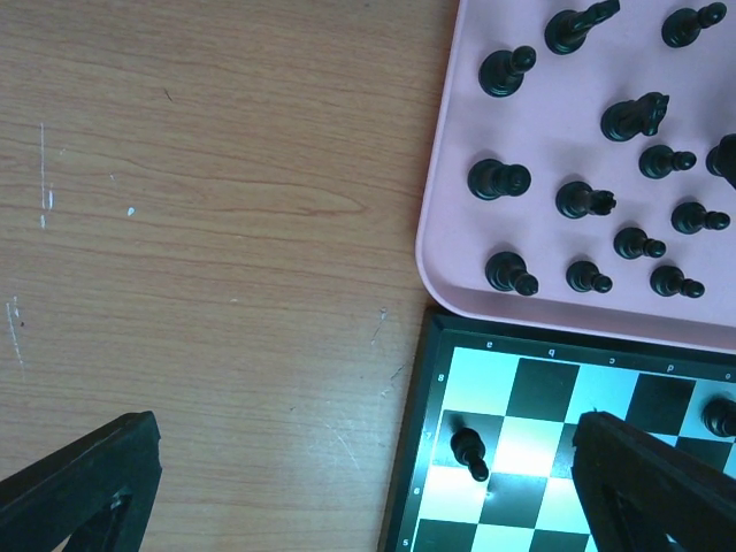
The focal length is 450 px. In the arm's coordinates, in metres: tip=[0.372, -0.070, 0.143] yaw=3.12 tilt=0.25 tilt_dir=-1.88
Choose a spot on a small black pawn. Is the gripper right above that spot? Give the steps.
Small black pawn: pixel (683, 25)
Spot straight below the gripper: (347, 298)
Offset right in the picture ≈ 0.147 m
Offset up in the picture ≈ 0.124 m
Picture right, in the arm's axes = (cos(yaw), sin(yaw)) = (cos(3.12), sin(3.12)) = (-1.000, 0.022)
Picture up, in the arm's axes = (-sin(yaw), cos(yaw)) = (-0.022, -1.000)
Move = offset right × picture right + offset up × picture up = 0.147 × (-1.000, 0.022) + 0.124 × (-0.022, -1.000) = (-0.150, -0.121) m
New position = tip + move = (0.372, -0.070) + (-0.150, -0.121) = (0.222, -0.191) m
Length of the move = √((-0.150)² + (-0.121)²) = 0.193 m
Lined up (within 0.02 m)? 0.193 ≥ 0.02, so no
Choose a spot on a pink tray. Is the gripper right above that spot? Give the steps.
Pink tray: pixel (545, 127)
Spot straight below the gripper: (347, 298)
Offset right in the picture ≈ 0.092 m
Offset up in the picture ≈ 0.082 m
Picture right, in the arm's axes = (cos(yaw), sin(yaw)) = (cos(3.12), sin(3.12)) = (-1.000, 0.022)
Picture up, in the arm's axes = (-sin(yaw), cos(yaw)) = (-0.022, -1.000)
Move = offset right × picture right + offset up × picture up = 0.092 × (-1.000, 0.022) + 0.082 × (-0.022, -1.000) = (-0.094, -0.080) m
New position = tip + move = (0.372, -0.070) + (-0.094, -0.080) = (0.278, -0.150) m
Length of the move = √((-0.094)² + (-0.080)²) = 0.123 m
Lined up (within 0.02 m)? 0.123 ≥ 0.02, so no
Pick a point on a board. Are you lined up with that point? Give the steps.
Board: pixel (514, 384)
Spot straight below the gripper: (347, 298)
Offset right in the picture ≈ 0.081 m
Offset up in the picture ≈ -0.041 m
Picture right, in the arm's axes = (cos(yaw), sin(yaw)) = (cos(3.12), sin(3.12)) = (-1.000, 0.022)
Picture up, in the arm's axes = (-sin(yaw), cos(yaw)) = (-0.022, -1.000)
Move = offset right × picture right + offset up × picture up = 0.081 × (-1.000, 0.022) + (-0.041) × (-0.022, -1.000) = (-0.080, 0.043) m
New position = tip + move = (0.372, -0.070) + (-0.080, 0.043) = (0.292, -0.027) m
Length of the move = √((-0.080)² + 0.043²) = 0.091 m
Lined up (within 0.02 m)? 0.091 ≥ 0.02, so no
